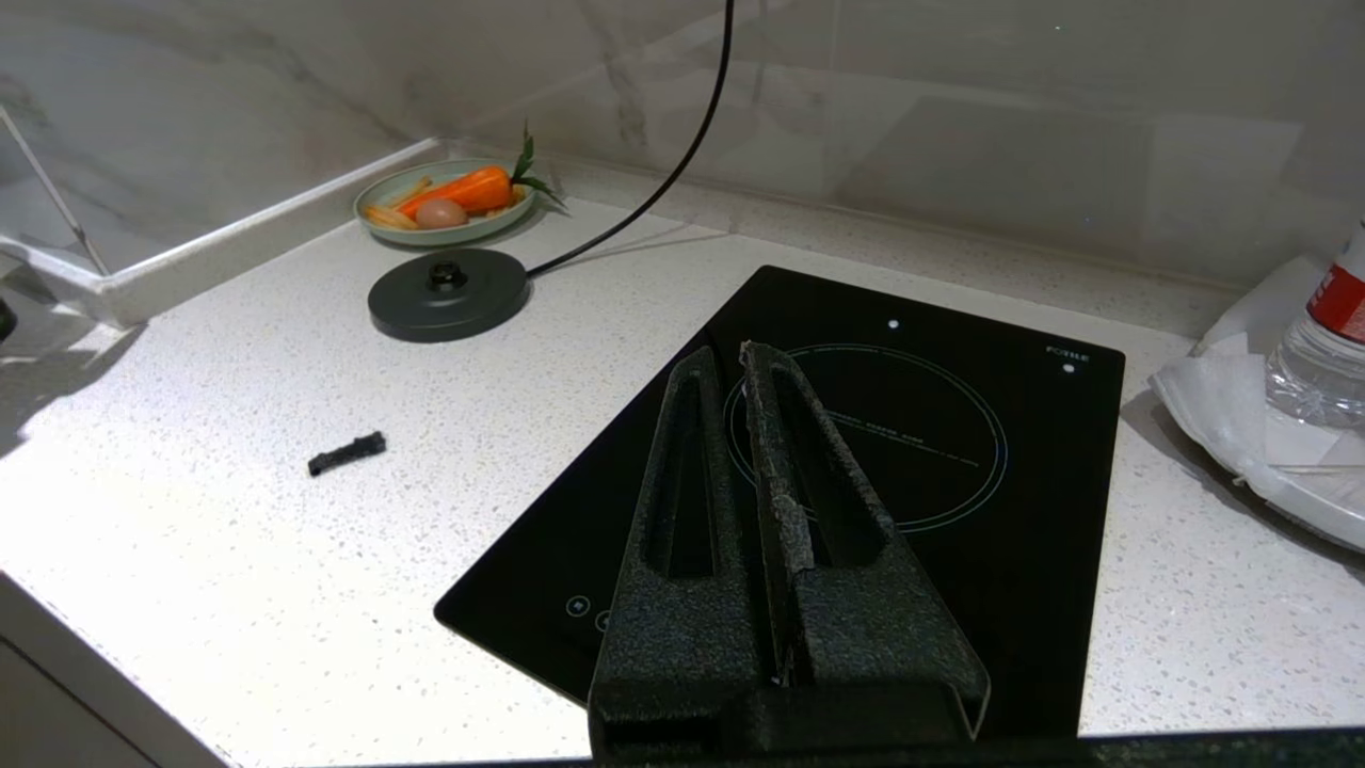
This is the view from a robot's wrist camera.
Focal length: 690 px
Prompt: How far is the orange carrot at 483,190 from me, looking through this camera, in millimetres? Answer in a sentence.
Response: The distance from the camera to the orange carrot at 483,190 is 722 mm.

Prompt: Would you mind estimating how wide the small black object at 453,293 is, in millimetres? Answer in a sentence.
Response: The width across the small black object at 453,293 works out to 136 mm.

